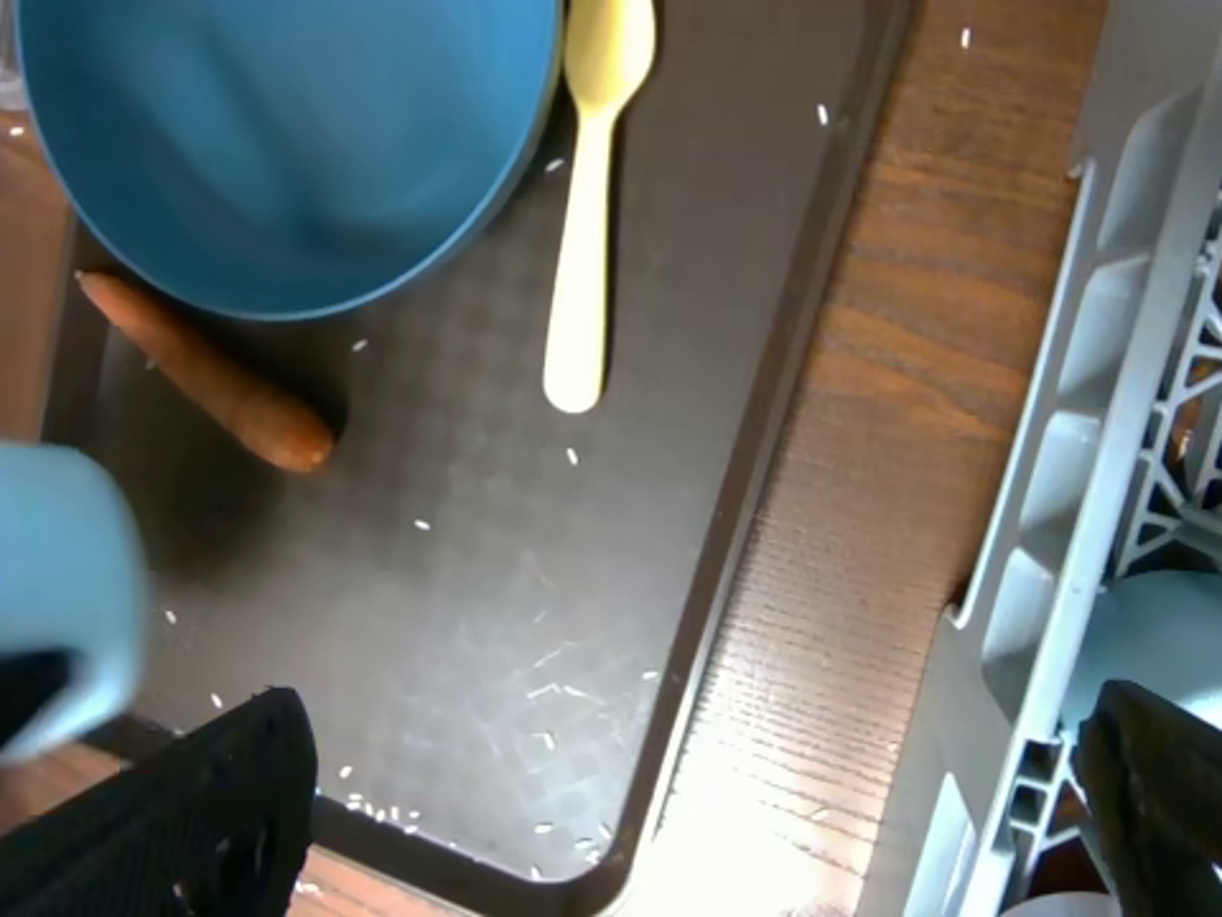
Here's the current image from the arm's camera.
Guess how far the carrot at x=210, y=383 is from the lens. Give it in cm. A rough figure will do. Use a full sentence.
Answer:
The carrot at x=210, y=383 has a depth from the camera of 32 centimeters.
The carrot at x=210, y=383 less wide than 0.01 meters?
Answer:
No.
